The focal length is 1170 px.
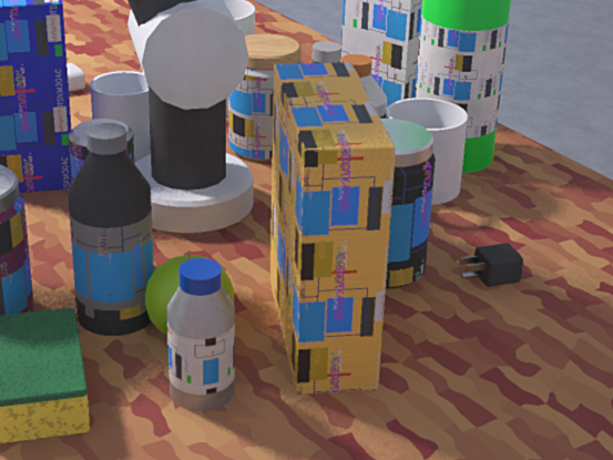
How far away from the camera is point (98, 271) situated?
35.72 inches

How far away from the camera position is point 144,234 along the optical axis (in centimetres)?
91.0

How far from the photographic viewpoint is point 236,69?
3.362ft

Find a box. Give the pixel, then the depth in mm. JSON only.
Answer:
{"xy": [329, 225], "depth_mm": 809}

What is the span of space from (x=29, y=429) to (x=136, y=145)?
41.1cm

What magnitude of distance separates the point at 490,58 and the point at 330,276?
16.73 inches

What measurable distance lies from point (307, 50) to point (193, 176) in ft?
1.62

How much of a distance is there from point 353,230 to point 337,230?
11mm

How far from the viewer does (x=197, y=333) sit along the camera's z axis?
82.2 centimetres

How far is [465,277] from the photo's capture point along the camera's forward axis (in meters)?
1.02

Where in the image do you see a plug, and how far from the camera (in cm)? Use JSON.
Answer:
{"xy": [494, 265], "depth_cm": 100.6}

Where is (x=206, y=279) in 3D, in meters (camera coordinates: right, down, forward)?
(-0.069, 0.035, 0.812)

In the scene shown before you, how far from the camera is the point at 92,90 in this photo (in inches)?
44.96

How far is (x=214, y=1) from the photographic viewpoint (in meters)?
1.02

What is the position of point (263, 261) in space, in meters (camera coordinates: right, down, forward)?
(-0.039, 0.028, 1.047)

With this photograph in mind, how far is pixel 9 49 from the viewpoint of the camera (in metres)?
1.08
